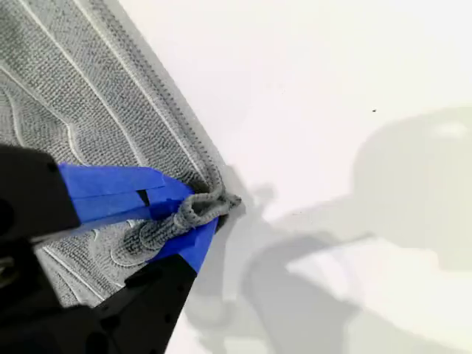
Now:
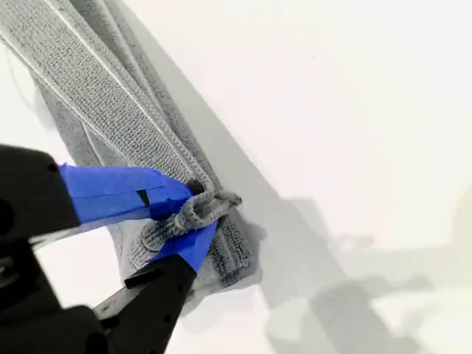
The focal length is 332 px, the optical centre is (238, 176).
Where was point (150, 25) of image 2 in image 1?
out of view
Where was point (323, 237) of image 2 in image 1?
hidden
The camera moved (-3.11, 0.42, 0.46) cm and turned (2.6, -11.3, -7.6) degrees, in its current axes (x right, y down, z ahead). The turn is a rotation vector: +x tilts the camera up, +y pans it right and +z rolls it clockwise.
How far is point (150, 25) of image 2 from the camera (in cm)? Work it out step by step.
Match in image 1: out of view, so can't triangulate
Depth by eye ≈ 19.1 cm
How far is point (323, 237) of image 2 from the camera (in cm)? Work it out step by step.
Match in image 1: hidden, so can't triangulate
Depth by eye ≈ 16.3 cm
